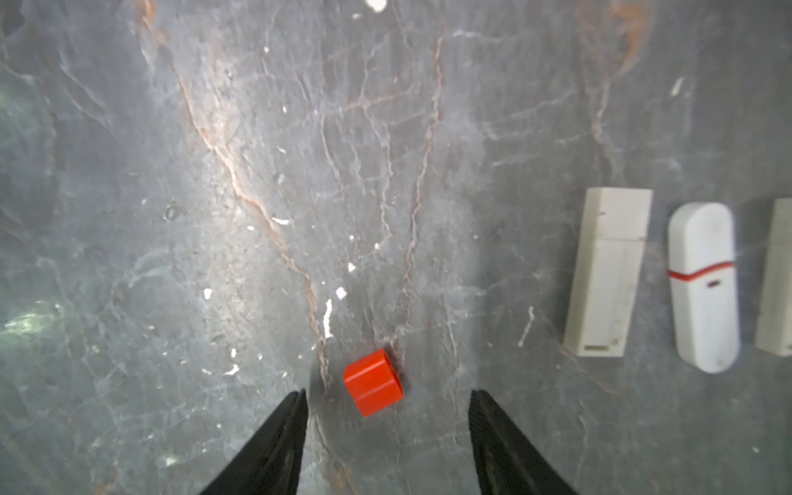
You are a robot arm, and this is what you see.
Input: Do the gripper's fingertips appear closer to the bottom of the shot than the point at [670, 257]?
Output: Yes.
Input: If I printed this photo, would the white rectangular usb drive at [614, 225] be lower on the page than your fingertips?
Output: No.
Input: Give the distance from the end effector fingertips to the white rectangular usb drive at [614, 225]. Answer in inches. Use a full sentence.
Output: Measured at the fingertips, my distance to the white rectangular usb drive at [614, 225] is 4in.
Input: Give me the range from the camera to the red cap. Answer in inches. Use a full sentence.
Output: Seen from the camera, the red cap lies at a depth of 4in.
